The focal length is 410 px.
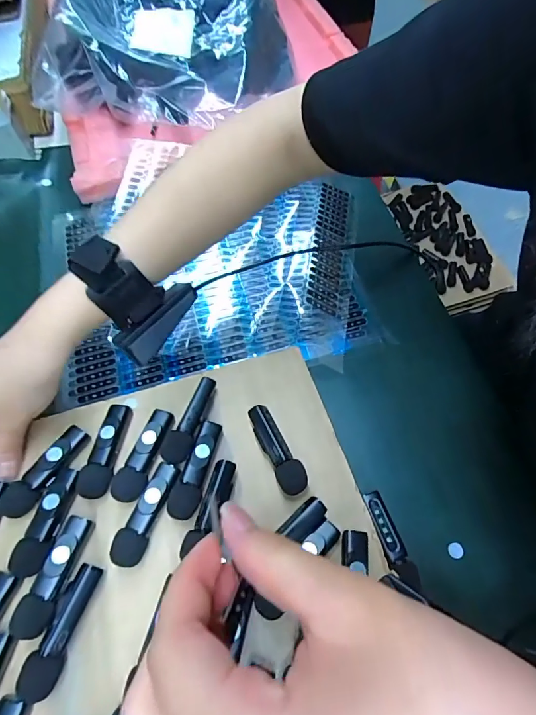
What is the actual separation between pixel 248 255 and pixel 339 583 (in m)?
0.339

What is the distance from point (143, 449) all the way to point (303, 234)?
9.98 inches

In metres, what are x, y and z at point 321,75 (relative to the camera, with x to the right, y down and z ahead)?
(0.035, -0.180, 0.256)

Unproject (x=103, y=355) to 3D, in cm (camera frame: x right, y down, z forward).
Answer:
(-13.9, -0.2, 36.2)

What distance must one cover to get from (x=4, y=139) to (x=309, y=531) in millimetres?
508

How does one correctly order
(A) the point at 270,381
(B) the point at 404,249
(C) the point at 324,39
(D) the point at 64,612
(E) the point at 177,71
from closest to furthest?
(D) the point at 64,612
(A) the point at 270,381
(B) the point at 404,249
(E) the point at 177,71
(C) the point at 324,39

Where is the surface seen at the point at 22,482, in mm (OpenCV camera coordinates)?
(-158, 81, 281)

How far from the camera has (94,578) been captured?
250mm

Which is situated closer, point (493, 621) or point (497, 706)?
point (497, 706)

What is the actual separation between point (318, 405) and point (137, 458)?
0.132 metres

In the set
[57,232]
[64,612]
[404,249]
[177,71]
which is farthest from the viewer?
[177,71]

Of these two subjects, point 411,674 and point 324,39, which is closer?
point 411,674

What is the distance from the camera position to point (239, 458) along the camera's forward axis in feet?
0.982

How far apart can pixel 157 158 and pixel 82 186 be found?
81mm

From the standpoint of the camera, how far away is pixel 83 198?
441 mm

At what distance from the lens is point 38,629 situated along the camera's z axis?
24.4cm

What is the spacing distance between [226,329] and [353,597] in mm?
283

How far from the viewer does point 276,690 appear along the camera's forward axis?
0.288 ft

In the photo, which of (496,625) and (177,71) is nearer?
(496,625)

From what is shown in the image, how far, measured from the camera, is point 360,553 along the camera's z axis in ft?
0.825

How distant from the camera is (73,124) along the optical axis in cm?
48.9

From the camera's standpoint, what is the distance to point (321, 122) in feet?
0.847

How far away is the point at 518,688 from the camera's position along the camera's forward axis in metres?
0.092
